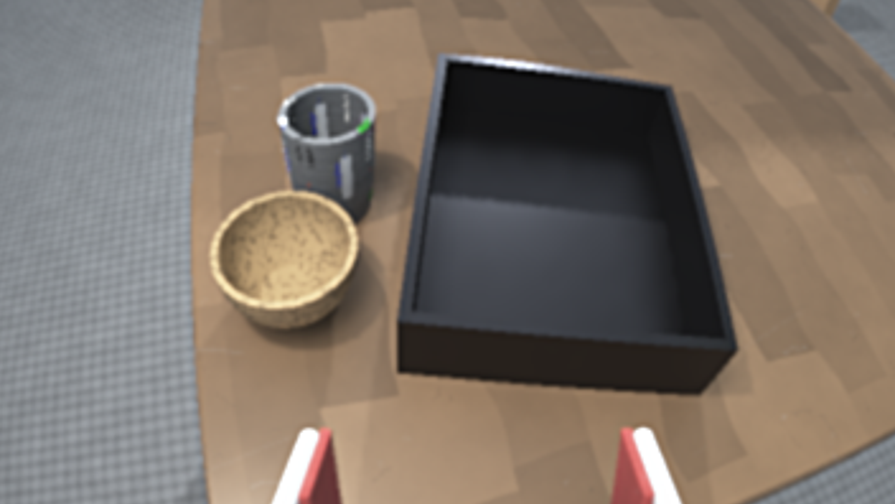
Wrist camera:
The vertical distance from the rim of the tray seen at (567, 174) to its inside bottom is 1.8 inches.
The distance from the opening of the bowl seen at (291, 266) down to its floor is 1.6 inches.
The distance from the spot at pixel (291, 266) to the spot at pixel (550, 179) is 7.2 inches.
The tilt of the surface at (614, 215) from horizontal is 0 degrees.
